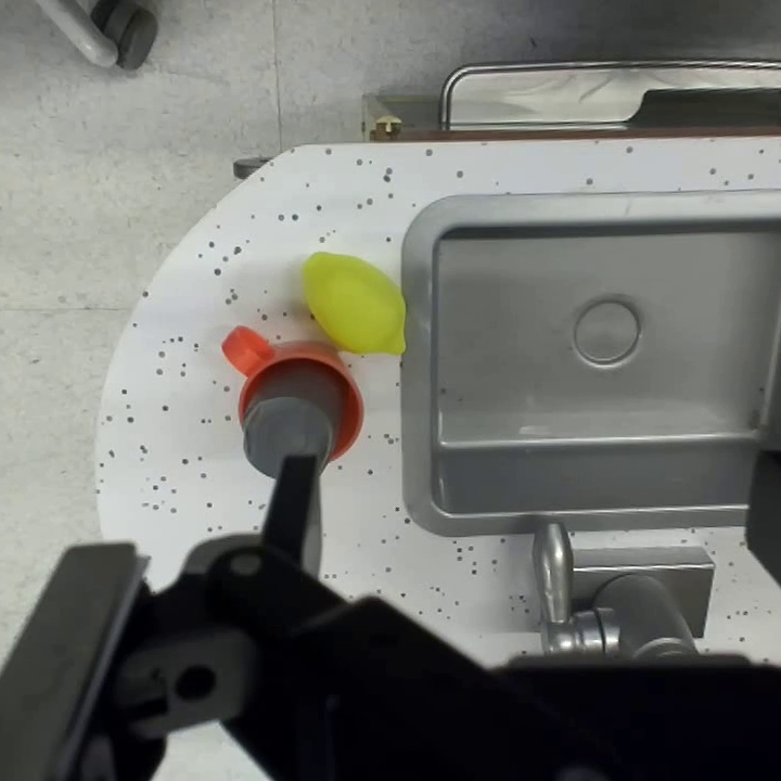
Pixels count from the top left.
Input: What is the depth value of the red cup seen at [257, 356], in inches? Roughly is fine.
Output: 14
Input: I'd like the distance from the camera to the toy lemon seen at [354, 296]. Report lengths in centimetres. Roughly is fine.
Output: 36
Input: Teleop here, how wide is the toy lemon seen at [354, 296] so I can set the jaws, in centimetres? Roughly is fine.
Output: 4
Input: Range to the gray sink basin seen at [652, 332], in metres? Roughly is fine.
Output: 0.47
